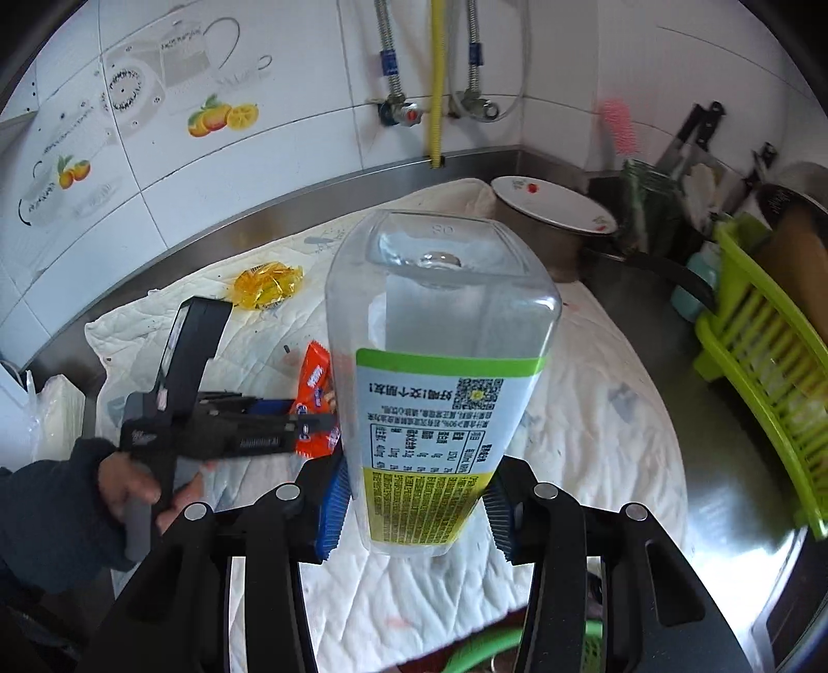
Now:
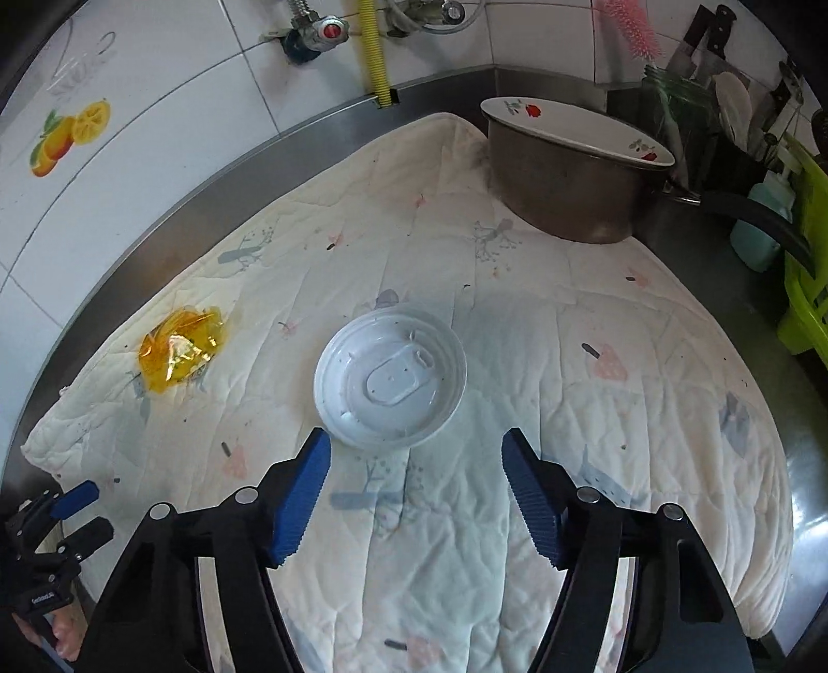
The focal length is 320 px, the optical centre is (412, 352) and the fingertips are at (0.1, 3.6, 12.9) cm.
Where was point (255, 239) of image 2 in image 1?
[332, 234]
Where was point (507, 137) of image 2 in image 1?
[502, 206]
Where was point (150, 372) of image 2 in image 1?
[244, 293]
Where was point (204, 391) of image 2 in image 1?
[276, 316]
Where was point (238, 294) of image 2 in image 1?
[311, 267]
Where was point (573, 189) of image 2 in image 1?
[535, 243]
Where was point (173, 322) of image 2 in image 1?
[269, 268]
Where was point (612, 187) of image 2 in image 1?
[558, 244]
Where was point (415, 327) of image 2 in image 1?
[420, 311]
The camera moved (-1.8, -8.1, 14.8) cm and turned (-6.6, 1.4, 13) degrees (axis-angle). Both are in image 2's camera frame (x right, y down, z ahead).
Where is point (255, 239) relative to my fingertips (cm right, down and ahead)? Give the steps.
Match in image 1: (332, 234)
Lens distortion: too large to triangulate
Estimated depth ~ 28.0 cm
Right of the camera ~ -15.8 cm
Down from the camera ~ -11.4 cm
Offset = (right, down, depth) - fingertips = (-15.8, -11.4, 28.0) - (0.1, 3.6, 12.9) = (-15.9, -15.0, 15.1) cm
Would the fingertips close on that exact spot? no
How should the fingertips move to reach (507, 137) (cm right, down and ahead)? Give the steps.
Match in image 1: (502, 206)
Lens distortion: too large to triangulate
Estimated depth ~ 20.4 cm
Right of the camera ~ 7.5 cm
Down from the camera ~ -17.1 cm
Offset = (right, down, depth) - fingertips = (7.5, -17.1, 20.4) - (0.1, 3.6, 12.9) = (7.4, -20.7, 7.5) cm
Would the fingertips close on that exact spot? no
